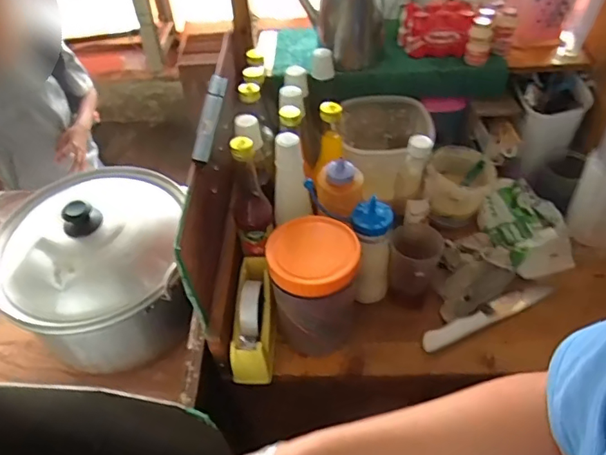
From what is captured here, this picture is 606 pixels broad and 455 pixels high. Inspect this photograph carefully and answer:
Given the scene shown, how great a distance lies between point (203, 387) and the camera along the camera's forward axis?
79.2 centimetres

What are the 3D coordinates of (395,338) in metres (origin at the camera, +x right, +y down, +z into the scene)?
(0.144, 0.173, 0.797)

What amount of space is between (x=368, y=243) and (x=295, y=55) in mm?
458

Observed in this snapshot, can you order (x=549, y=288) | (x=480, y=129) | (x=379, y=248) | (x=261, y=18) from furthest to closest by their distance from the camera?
1. (x=261, y=18)
2. (x=480, y=129)
3. (x=549, y=288)
4. (x=379, y=248)

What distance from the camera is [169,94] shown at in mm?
2666

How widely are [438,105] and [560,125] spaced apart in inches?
8.41

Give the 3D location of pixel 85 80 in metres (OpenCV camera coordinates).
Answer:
(-0.594, -0.400, 1.397)

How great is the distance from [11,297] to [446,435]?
0.642 metres

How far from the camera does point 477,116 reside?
0.937 metres

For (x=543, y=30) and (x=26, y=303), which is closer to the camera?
(x=26, y=303)

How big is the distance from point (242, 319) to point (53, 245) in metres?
0.306

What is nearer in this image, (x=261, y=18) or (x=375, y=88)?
(x=375, y=88)

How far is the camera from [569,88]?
3.001 feet

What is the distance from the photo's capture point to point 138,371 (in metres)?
0.859

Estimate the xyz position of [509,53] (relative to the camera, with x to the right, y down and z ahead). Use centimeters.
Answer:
(37.2, -31.3, 92.3)

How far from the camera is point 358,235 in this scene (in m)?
0.729

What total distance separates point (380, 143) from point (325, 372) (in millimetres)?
449

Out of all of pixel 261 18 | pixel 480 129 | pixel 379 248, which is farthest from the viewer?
pixel 261 18

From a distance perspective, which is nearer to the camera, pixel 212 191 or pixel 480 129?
pixel 212 191

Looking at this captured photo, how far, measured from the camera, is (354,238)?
703mm

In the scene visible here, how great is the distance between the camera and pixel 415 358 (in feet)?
2.473

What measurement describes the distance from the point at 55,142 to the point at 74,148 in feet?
0.162

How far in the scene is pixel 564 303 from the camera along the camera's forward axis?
80.1 centimetres
